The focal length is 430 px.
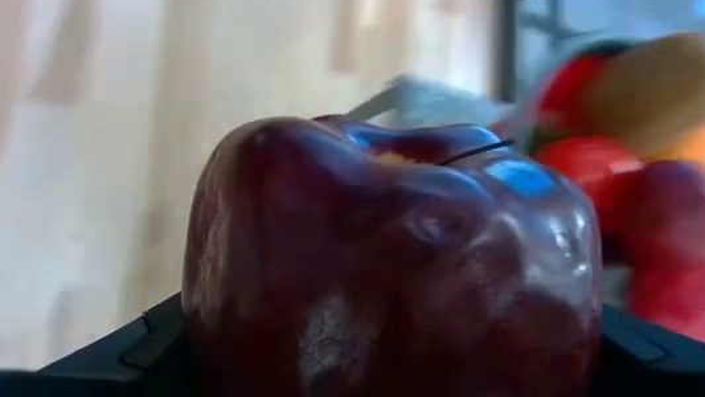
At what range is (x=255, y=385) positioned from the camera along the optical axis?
0.201ft

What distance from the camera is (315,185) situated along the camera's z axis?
6.2 centimetres

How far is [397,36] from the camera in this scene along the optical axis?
446mm

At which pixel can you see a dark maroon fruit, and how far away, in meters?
(393, 291), 0.058 meters

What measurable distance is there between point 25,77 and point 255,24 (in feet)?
0.59

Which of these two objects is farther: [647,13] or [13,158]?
[647,13]

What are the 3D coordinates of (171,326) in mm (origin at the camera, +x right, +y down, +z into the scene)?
(-30, 21, 69)

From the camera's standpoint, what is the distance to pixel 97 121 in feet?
1.03

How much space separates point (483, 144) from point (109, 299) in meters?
0.31

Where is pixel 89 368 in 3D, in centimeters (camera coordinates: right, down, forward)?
(-3.5, 2.3, 5.6)

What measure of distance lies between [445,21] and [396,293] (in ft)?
1.56

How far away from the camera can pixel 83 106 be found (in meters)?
0.31

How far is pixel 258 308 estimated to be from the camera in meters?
0.06

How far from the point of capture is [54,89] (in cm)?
30.3

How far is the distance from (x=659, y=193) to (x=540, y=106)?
0.08m

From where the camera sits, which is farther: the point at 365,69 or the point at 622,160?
the point at 365,69

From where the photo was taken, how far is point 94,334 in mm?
296
